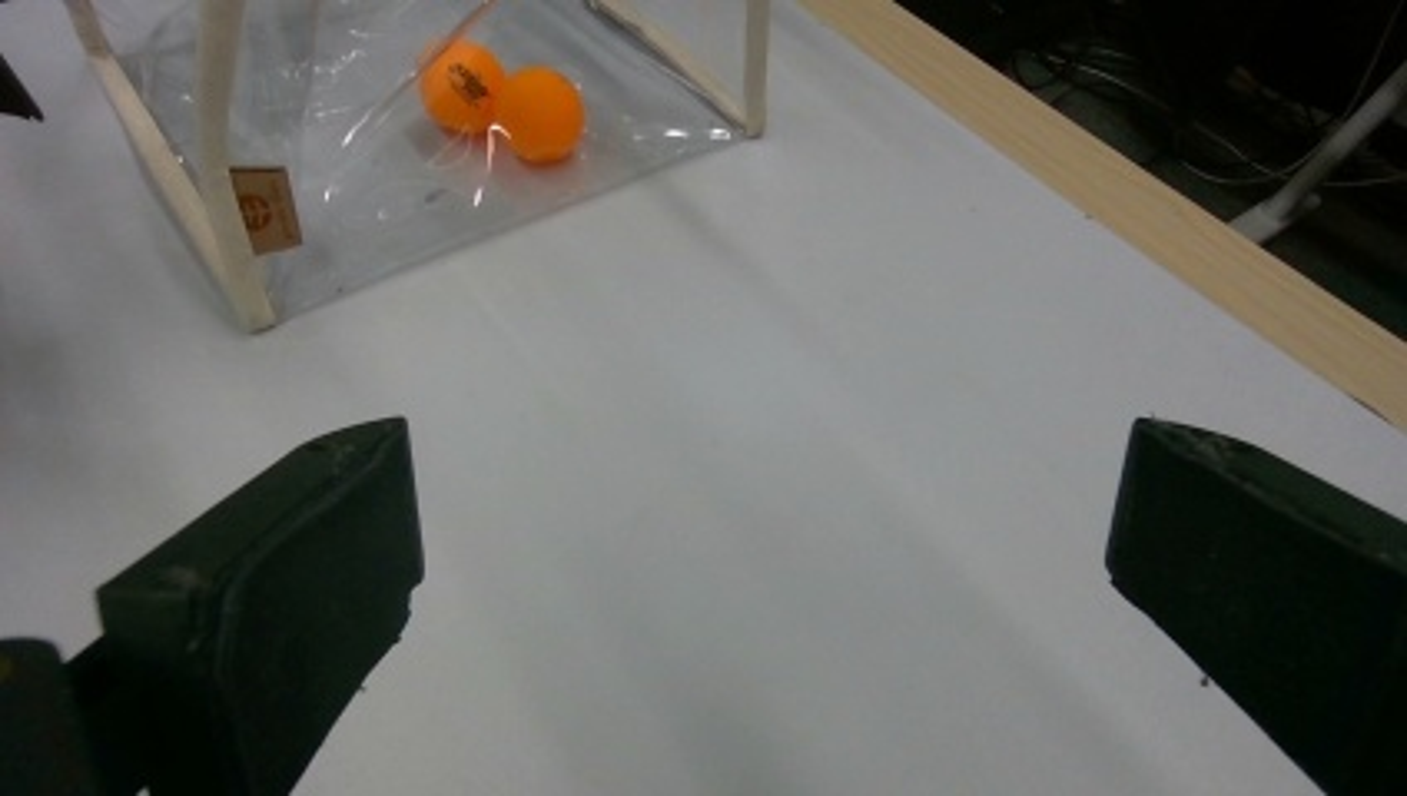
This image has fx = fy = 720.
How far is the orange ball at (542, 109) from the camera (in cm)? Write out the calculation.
Physical span ≈ 3.9 cm
Opposite edges: (542, 67), (542, 160)
Apparent span = 160 - 67 = 93 px
Distance = focal length * physical span / apparent span = 720 * 3.9 / 93 = 30.2 cm
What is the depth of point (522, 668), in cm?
21.0
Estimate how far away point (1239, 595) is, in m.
0.07
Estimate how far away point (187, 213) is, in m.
0.28
